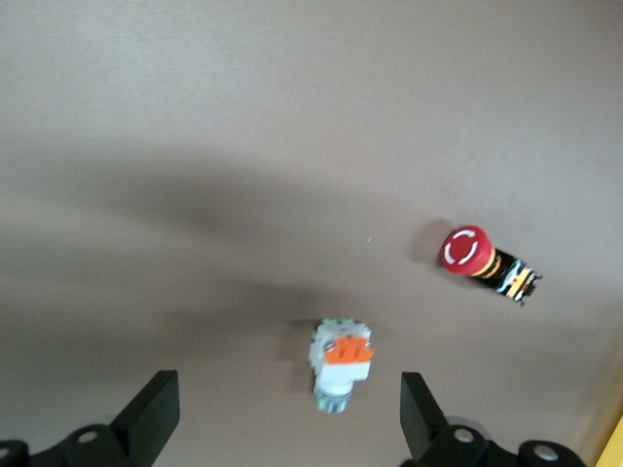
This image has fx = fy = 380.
tool tip to the button near 340,359 along axis = 3.7 in
the button near 340,359 L/R = right
